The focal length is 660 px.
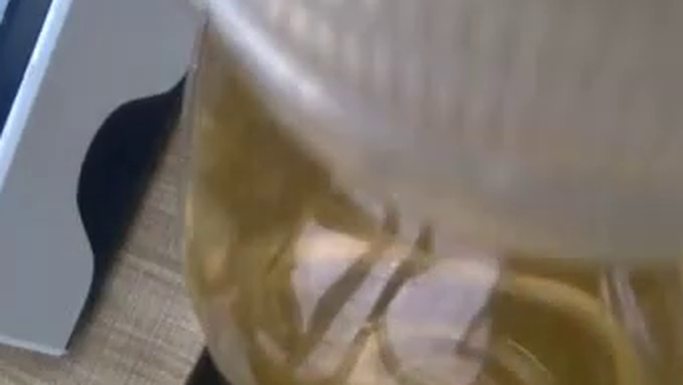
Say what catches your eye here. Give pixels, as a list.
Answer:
- bottle (540, 323)

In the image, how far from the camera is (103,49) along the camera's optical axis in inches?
6.69

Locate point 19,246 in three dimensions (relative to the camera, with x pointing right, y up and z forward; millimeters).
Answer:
(-73, -13, 160)

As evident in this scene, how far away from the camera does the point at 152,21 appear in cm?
18.4

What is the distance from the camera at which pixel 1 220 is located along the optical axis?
15.2 centimetres

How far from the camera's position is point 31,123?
15.4cm

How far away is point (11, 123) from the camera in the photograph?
0.151 metres

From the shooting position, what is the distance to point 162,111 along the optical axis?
0.199 metres

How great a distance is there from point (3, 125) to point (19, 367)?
0.074 metres

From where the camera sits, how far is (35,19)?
0.501 ft

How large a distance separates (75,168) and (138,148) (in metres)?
0.024

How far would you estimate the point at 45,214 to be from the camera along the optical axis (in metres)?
0.166

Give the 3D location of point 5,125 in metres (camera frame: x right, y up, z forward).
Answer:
(-0.072, 0.014, 0.150)
